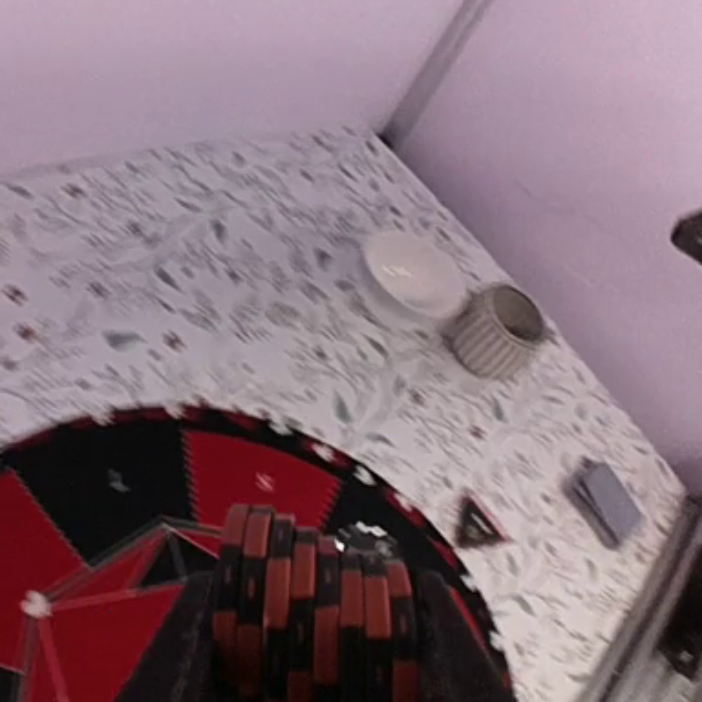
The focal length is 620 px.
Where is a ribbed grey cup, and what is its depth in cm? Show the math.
Position in the image: (496, 333)
Edges: (466, 307), (529, 359)
Size in pixels = √((529 − 466)² + (359 − 307)²) = 82 px
Actual size ≈ 8.7 cm
Depth = focal length × actual size ÷ size in pixels = 620 × 8.7 ÷ 82 = 65.8 cm
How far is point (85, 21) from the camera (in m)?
0.483
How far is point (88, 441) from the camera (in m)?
0.428
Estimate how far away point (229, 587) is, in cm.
8.0
